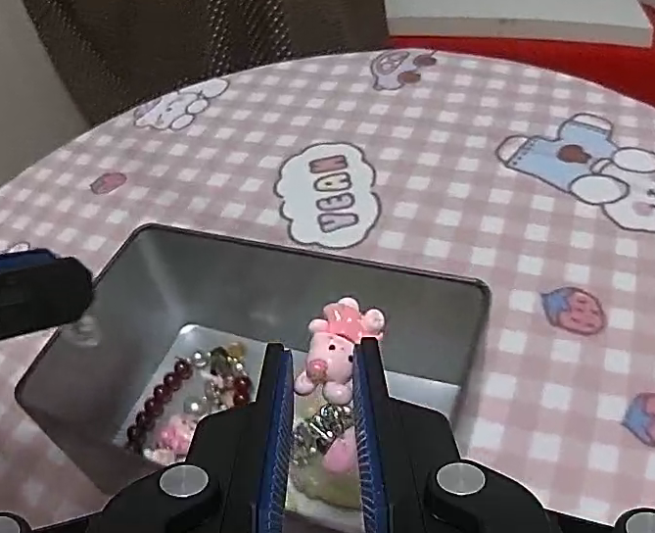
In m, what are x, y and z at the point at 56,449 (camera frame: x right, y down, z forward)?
(-0.123, 0.086, 0.250)

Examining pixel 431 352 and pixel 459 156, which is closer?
pixel 431 352

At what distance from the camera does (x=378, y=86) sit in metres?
0.430

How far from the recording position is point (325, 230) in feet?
1.084

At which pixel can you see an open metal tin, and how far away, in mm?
[153, 269], 256 mm

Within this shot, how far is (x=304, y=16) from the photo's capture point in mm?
897

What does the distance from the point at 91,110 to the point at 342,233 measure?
3.097ft

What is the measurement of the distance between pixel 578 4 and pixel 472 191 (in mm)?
1184

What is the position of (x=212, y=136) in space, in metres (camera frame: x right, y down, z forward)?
(-0.080, -0.090, 0.413)

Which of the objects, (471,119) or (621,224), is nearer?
(621,224)

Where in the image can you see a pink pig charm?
(341,344)

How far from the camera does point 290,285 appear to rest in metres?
0.237

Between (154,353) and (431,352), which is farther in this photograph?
(154,353)

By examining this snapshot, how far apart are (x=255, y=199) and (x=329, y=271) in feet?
0.490

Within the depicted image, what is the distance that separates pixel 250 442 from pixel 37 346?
248 mm

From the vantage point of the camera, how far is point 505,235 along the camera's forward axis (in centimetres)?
30.7

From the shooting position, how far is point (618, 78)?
1.171m

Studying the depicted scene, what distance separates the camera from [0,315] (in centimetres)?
13.4

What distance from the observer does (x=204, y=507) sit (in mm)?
76
